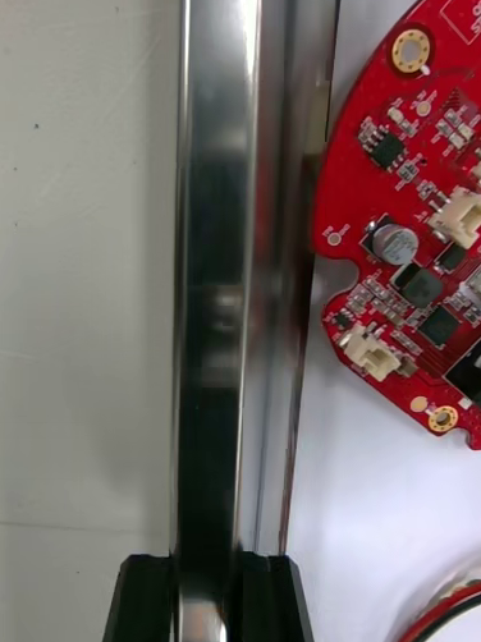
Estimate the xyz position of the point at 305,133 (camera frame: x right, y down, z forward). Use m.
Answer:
(0.012, -0.034, 0.094)

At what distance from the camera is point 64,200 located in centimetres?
10.0

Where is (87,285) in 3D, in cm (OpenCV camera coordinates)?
(-3.2, -0.7, 10.5)

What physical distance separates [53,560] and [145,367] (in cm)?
5.8

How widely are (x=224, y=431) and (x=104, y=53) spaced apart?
73 millimetres

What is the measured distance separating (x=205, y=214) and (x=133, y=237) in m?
0.034

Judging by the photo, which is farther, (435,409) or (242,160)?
(435,409)

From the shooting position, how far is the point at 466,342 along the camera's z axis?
9.9 cm

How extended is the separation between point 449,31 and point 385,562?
0.111 m

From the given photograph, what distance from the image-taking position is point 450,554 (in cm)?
12.1

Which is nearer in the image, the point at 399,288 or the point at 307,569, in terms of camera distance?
the point at 399,288

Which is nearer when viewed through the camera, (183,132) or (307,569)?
(183,132)

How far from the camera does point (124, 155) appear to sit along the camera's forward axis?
99mm

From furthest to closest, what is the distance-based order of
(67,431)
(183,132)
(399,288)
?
(67,431), (399,288), (183,132)

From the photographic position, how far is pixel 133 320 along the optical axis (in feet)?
0.351

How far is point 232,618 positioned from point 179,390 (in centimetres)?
4.5

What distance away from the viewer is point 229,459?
0.083m

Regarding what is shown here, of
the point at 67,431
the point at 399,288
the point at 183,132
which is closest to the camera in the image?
the point at 183,132

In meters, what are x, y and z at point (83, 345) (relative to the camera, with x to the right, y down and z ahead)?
(-0.034, 0.005, 0.108)

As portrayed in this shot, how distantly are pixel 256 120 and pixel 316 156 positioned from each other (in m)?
0.028

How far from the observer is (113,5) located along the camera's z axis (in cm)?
9.2

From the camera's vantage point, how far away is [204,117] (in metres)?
0.070

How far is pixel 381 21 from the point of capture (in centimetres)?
9.2
